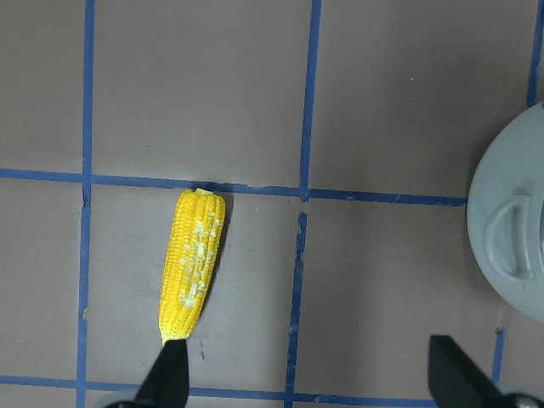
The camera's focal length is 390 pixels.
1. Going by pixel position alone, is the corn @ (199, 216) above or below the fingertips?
The corn @ (199, 216) appears above the fingertips in the picture.
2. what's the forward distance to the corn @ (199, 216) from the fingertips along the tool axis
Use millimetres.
Looking down the gripper's axis, the fingertips are behind the corn @ (199, 216) by 235 mm.
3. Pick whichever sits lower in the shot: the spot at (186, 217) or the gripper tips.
In the shot, the gripper tips appear lower than the spot at (186, 217).
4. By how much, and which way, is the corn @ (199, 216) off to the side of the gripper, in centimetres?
I need to move sideways to line up with the corn @ (199, 216), and the move is 8.7 cm left.
